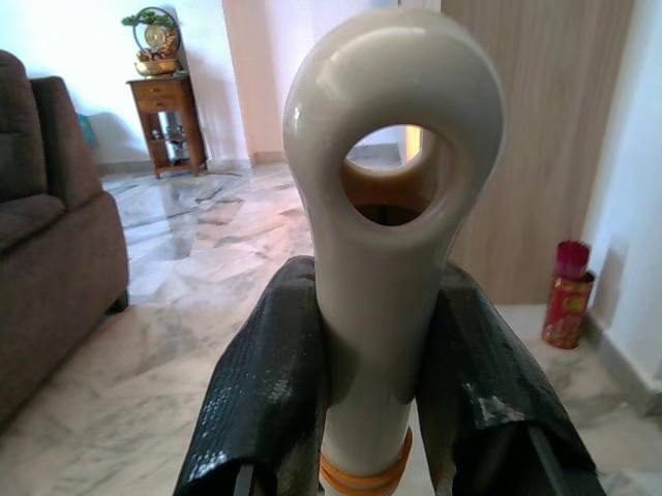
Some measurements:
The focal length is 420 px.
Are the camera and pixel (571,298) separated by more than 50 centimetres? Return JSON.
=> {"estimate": true}
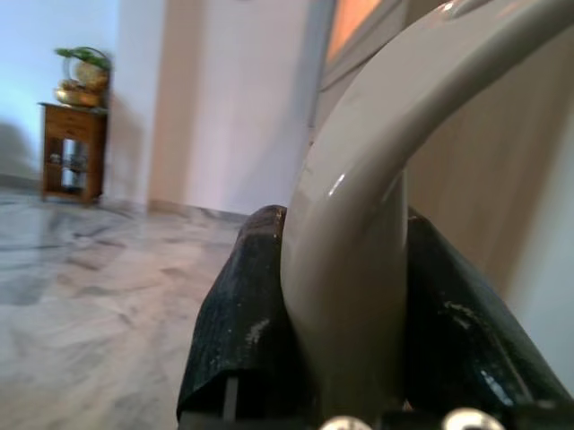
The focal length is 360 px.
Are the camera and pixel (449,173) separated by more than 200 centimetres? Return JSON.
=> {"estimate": false}
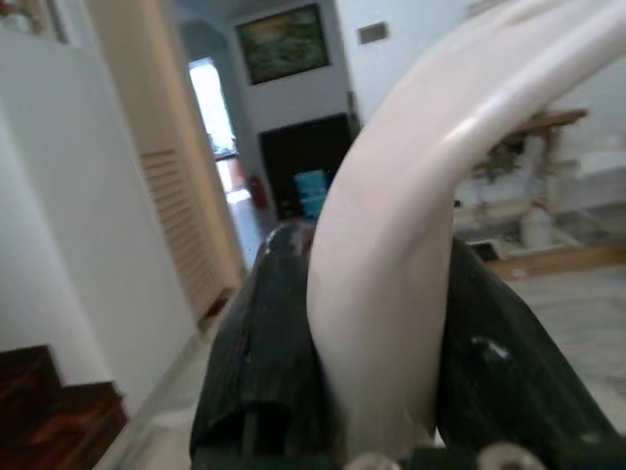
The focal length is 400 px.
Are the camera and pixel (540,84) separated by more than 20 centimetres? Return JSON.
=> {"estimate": false}
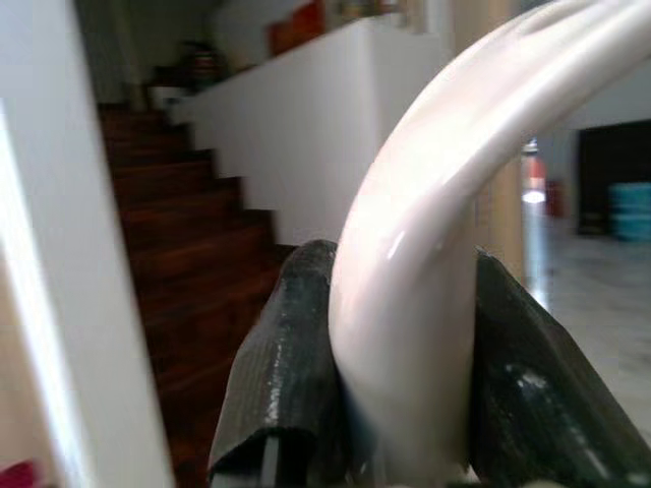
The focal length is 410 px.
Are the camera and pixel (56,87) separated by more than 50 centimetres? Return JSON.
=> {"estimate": true}
